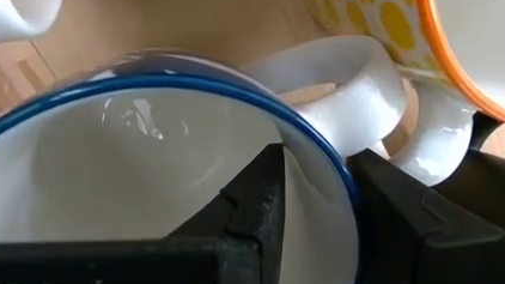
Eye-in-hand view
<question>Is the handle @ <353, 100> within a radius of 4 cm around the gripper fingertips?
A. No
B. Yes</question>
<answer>B. Yes</answer>
